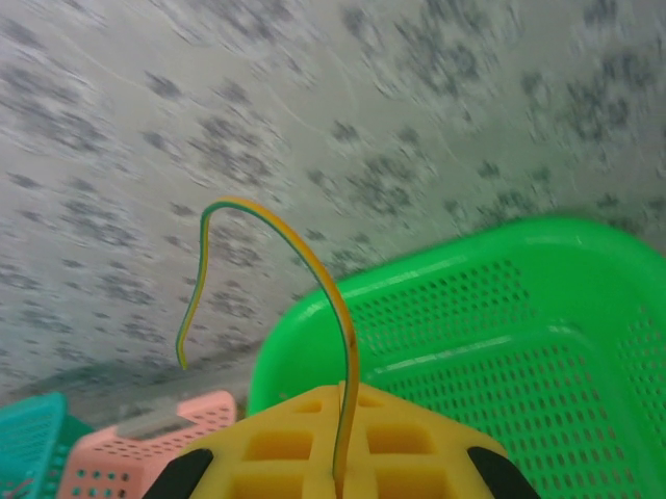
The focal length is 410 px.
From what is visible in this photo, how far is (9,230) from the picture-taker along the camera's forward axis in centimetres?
26.7

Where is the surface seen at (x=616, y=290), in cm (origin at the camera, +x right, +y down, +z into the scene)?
(15.9, 2.3, 22.6)

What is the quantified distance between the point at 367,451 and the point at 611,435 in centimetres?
26.6

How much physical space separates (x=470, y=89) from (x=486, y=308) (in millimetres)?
165

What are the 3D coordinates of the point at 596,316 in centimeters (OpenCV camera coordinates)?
(16.9, 4.3, 25.9)

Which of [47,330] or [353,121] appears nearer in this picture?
[353,121]

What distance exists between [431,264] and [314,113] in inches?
5.19

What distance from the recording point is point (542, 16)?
0.526 feet

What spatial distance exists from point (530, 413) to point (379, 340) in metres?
0.12

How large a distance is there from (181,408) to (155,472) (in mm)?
140

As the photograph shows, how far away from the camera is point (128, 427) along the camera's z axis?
0.37m

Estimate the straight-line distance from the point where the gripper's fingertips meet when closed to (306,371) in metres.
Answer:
0.23

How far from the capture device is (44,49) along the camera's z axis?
0.555 ft

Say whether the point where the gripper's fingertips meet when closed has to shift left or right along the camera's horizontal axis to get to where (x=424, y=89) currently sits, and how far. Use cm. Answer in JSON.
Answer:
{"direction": "right", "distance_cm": 4.0}

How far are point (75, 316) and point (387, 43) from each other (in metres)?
0.36

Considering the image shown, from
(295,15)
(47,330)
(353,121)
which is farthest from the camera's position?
(47,330)

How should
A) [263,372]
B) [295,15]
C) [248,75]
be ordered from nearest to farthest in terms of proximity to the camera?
1. [295,15]
2. [248,75]
3. [263,372]

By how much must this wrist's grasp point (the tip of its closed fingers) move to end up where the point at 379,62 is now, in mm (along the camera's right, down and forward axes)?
(18, -117, 82)

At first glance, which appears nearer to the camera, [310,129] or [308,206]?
[310,129]

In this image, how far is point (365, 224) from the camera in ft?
0.87

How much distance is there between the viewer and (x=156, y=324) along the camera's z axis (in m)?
0.38

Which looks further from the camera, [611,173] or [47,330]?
[47,330]

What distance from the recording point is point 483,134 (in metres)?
0.21

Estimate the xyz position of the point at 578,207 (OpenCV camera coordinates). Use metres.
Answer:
(0.153, -0.027, 0.254)

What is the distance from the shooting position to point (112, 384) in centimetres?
52.6

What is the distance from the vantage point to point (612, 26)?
0.538 ft

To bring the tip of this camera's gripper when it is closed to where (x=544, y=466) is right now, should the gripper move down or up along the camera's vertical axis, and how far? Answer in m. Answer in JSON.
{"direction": "down", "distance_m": 0.104}
